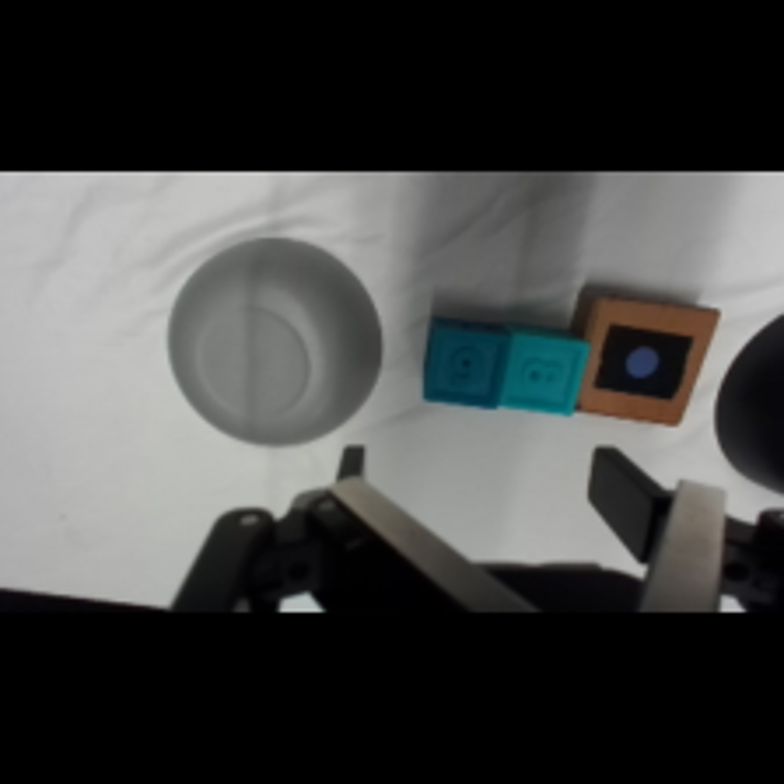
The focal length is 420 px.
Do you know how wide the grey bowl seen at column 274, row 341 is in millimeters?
About 158 mm, judging by the image.
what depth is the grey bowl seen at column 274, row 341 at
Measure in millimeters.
The grey bowl seen at column 274, row 341 sits about 301 mm away.
